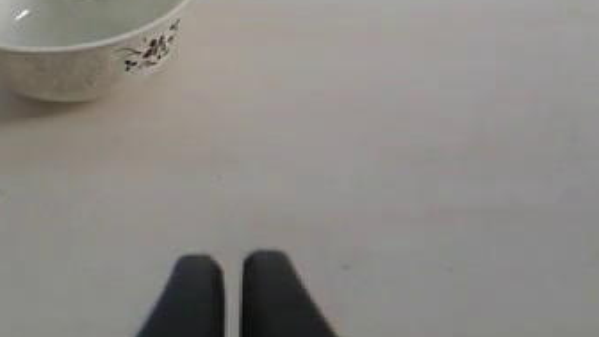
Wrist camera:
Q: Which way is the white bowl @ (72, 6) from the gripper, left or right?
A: Confirmed: left.
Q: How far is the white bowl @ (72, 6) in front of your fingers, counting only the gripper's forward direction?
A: 35.7 centimetres from the fingertips.
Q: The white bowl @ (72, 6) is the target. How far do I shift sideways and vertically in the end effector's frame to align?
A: It's 8.4 centimetres left and 5.5 centimetres down.
